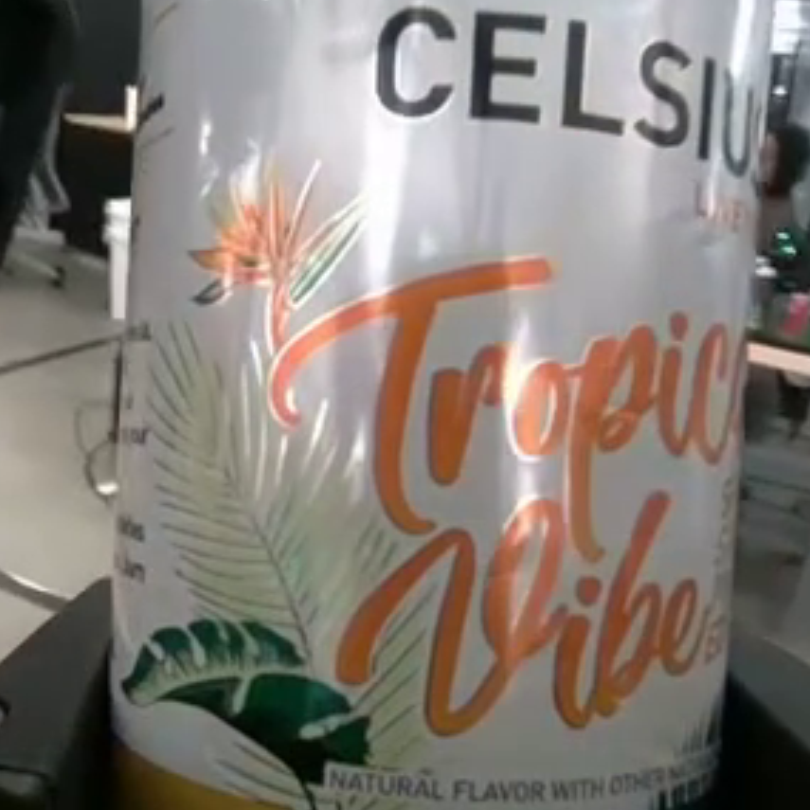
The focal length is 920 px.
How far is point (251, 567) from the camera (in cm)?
7.1
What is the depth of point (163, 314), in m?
0.08
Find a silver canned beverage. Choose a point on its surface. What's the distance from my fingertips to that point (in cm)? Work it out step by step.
Where the fingertips would meet: pixel (390, 621), depth ≈ 10.9 cm
Silver canned beverage: pixel (450, 129), depth ≈ 6.8 cm
Ahead = object depth − fingertip depth = 6.8 − 10.9 = -4.1 cm
Right of the fingertips ≈ 0.0 cm
Down from the fingertips ≈ -4.3 cm
Total distance = √(ahead² + right² + down²) = √((-4.1)² + 0.0² + (-4.3)²) = 5.9 cm
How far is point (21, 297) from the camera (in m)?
4.87
